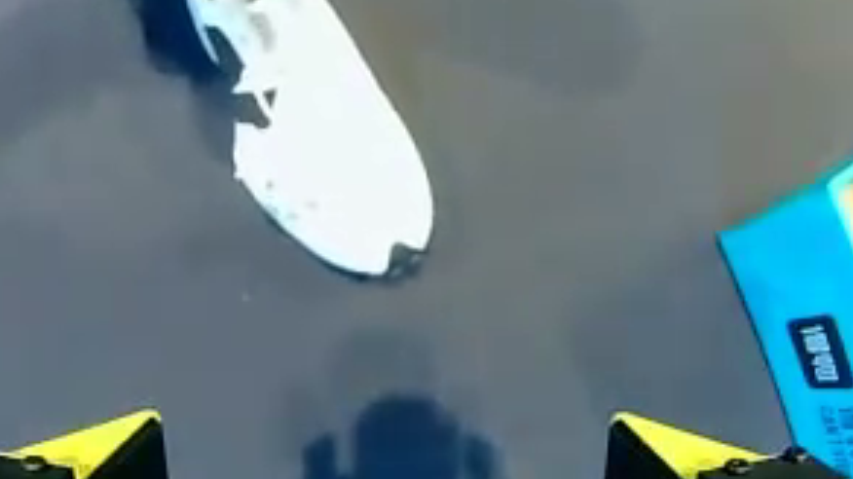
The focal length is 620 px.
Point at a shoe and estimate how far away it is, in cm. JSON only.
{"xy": [325, 156], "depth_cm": 36.8}
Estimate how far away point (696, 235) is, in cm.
42.6
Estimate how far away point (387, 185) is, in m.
0.369
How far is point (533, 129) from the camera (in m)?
0.446
